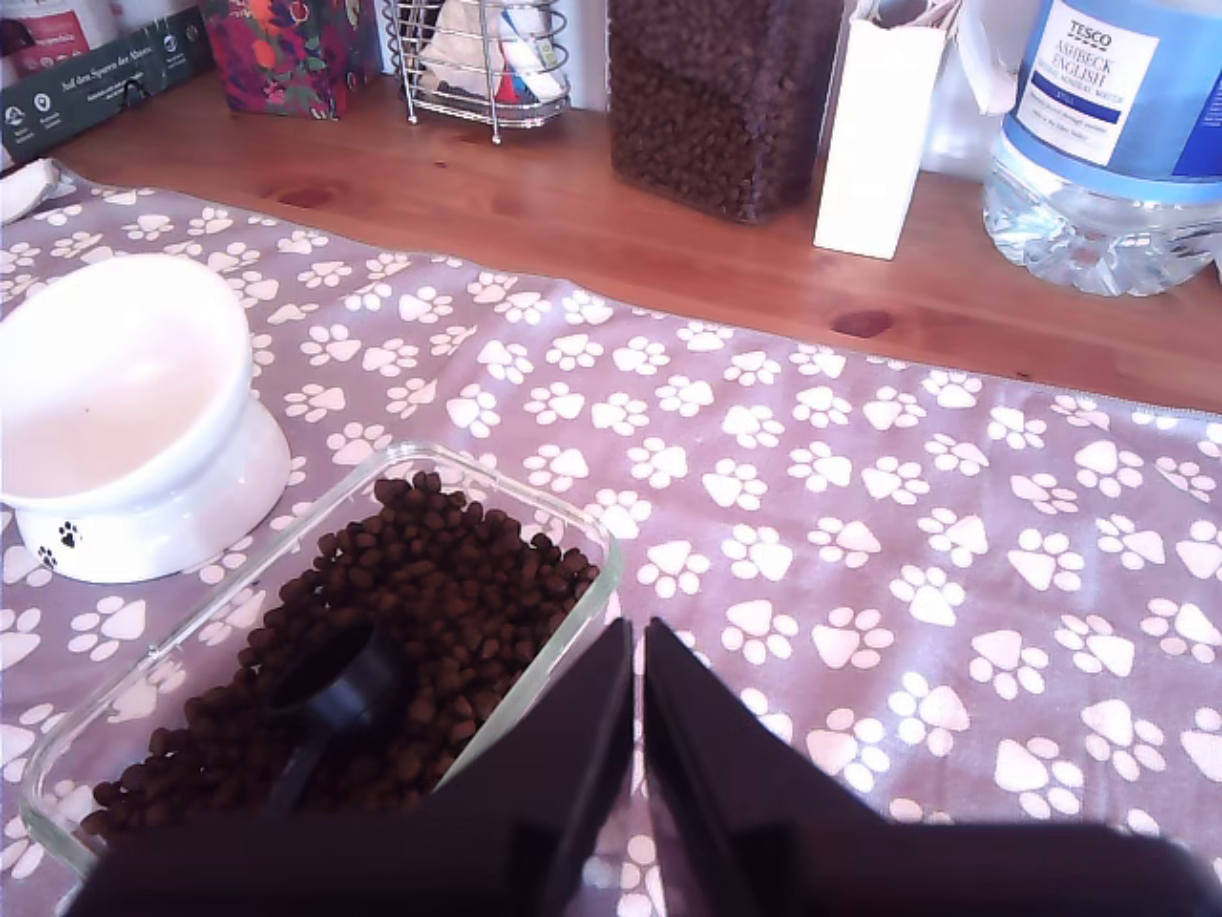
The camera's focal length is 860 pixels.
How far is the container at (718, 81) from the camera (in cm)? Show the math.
Actual span: about 14.8 cm
Edge pixels: (611, 110), (823, 110)
Span in pixels = 823 - 611 = 212 px
Distance from the camera = focal length * actual span / span in pixels = 860 * 14.8 / 212 = 60.0 cm
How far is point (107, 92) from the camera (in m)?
0.72
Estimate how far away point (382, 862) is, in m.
0.05
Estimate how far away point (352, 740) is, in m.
0.28
